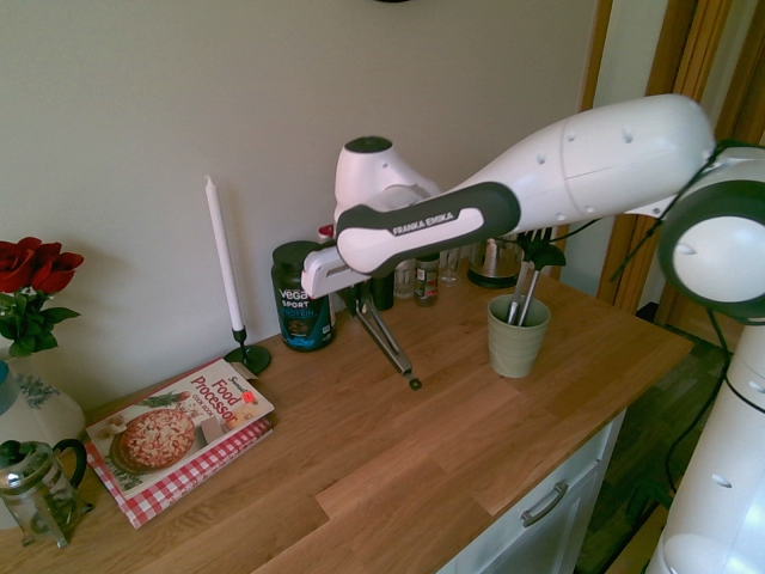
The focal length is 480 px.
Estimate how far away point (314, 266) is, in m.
0.76
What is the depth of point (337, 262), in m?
0.78
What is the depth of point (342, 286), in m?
0.82
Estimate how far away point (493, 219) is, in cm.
51.2
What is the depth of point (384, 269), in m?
0.62
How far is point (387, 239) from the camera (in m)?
0.59
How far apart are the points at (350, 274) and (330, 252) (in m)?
0.06
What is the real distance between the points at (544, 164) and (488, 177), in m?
0.06
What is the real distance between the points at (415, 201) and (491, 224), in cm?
16.6
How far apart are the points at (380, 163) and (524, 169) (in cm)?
23.1
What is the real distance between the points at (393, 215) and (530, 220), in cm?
16.2
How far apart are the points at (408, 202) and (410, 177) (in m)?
0.05
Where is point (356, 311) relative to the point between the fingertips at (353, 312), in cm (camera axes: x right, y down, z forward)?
0.8, -0.3, -1.4
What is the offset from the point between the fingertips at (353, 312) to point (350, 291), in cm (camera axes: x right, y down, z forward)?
0.0, -4.2, -6.5
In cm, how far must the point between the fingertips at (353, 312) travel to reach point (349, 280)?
11.5
